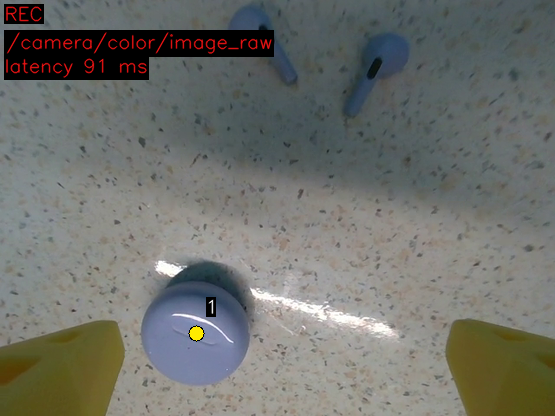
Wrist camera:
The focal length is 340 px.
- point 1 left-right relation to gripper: Left.
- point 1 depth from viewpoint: 147 mm.
